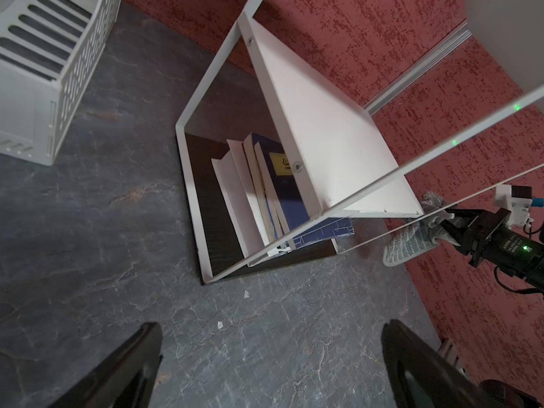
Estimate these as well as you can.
Input: How far do you reckon pixel (310, 84) is from pixel (261, 287)? [mm]
Output: Roughly 245 millimetres in a straight line.
Input: Give a pixel on the white bookshelf, and its distance along the optical axis in mm.
Output: (333, 141), 223 millimetres
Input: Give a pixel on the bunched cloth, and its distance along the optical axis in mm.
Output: I'd need a view that shows the bunched cloth, and this one doesn't.
